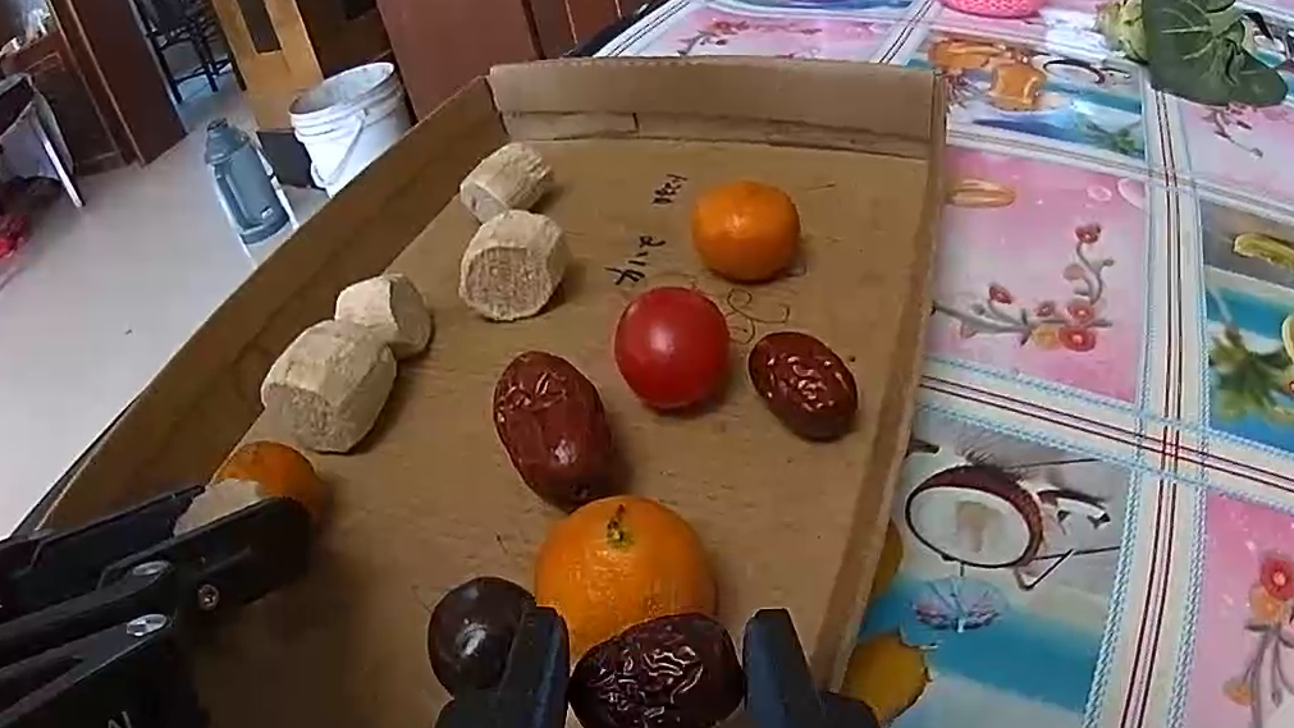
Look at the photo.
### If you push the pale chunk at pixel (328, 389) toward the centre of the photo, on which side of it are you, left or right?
left

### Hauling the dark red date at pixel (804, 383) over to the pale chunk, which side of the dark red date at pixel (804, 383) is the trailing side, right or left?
right

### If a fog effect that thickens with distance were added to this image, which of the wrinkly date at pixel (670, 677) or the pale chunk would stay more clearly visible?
the wrinkly date

